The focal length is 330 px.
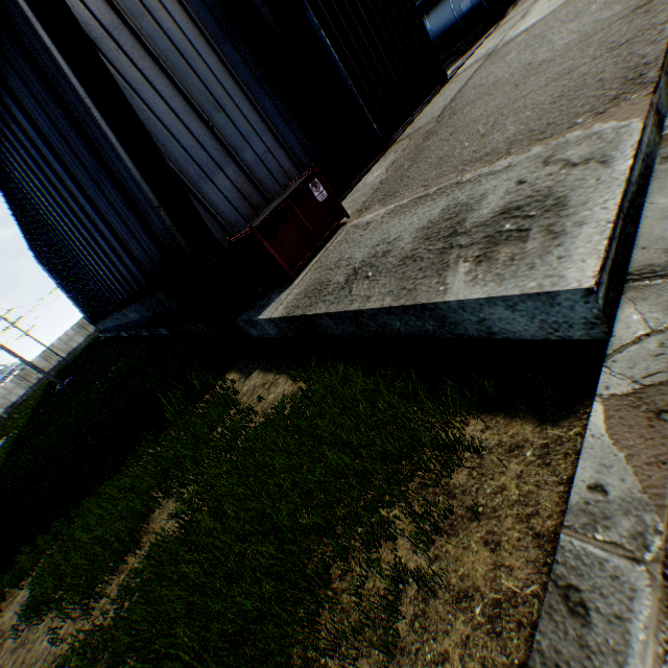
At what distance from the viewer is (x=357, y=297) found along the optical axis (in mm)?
4086

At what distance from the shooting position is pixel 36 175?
11.4m

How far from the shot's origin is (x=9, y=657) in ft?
14.9

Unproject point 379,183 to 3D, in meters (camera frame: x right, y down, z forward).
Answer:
(1.02, -3.38, 7.48)

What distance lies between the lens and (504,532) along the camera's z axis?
2086 millimetres

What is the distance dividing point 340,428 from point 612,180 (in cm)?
322

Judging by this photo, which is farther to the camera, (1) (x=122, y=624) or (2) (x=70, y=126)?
(2) (x=70, y=126)

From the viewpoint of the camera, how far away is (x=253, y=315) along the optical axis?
6.30 m

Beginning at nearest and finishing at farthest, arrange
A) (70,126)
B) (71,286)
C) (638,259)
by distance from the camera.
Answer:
(638,259)
(70,126)
(71,286)

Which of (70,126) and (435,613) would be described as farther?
(70,126)

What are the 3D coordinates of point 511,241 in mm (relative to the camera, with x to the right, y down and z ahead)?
(1580, -820, 2965)

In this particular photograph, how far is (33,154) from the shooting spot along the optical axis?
1020 centimetres

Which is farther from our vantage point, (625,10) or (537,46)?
(537,46)

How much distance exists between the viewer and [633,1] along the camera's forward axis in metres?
6.47

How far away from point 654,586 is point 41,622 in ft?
22.6

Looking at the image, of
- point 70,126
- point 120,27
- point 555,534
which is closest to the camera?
point 555,534

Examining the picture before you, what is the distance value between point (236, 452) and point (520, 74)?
866 cm

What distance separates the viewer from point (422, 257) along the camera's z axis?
149 inches

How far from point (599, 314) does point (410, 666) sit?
8.07 ft

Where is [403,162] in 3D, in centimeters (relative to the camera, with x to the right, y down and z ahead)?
(155, -384, 746)

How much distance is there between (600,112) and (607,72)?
3.93ft

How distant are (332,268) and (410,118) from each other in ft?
25.9

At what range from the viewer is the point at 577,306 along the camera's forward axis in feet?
7.48
